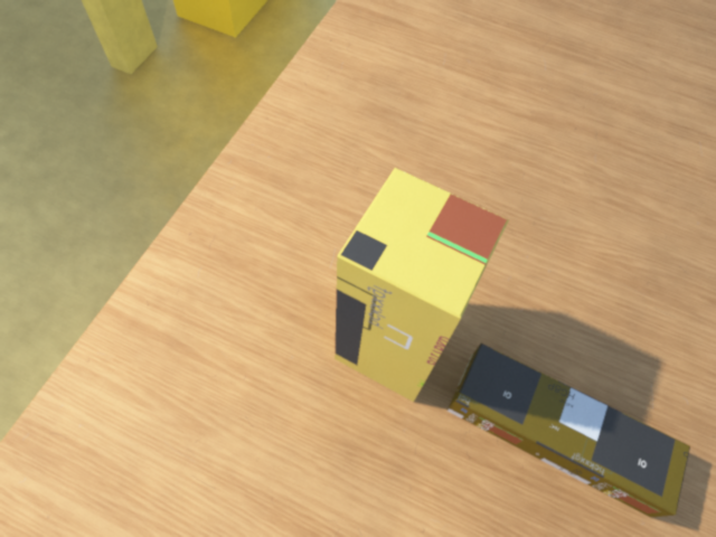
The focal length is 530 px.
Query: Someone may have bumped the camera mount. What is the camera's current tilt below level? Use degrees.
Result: about 62 deg
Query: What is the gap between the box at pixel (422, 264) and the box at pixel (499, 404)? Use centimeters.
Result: about 1.8 centimetres
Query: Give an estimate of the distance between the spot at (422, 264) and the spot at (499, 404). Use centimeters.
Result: about 11.9 centimetres
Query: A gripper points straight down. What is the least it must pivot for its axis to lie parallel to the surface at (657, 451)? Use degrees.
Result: about 90 deg
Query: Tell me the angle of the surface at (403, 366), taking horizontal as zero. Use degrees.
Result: about 90 deg
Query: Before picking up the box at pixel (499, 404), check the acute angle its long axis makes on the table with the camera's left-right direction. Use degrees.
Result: about 28 deg
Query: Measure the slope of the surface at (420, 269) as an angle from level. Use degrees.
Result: about 0 deg
